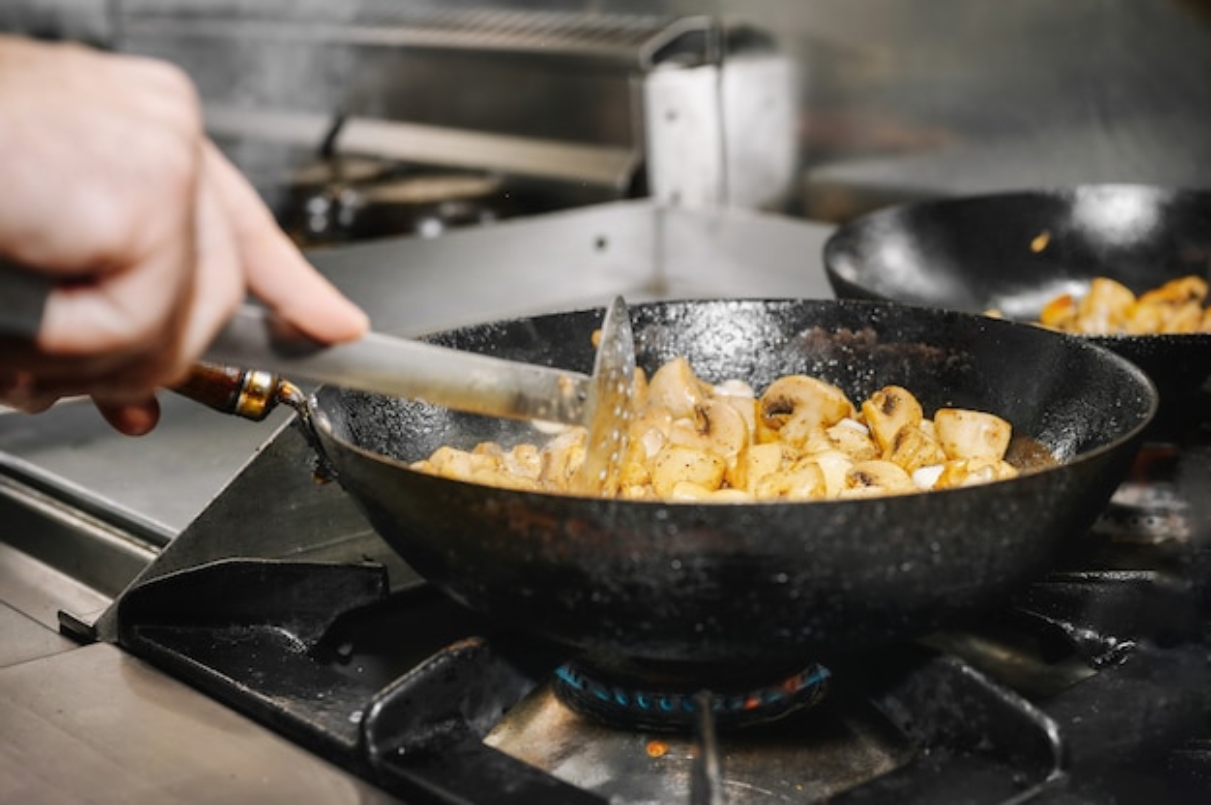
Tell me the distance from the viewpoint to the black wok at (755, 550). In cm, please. Depth: 80.2 centimeters.
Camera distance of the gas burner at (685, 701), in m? That's 0.928 meters.
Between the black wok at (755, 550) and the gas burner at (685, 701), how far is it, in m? approx 0.144 meters
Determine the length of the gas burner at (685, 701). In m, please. 0.106 meters end to end.
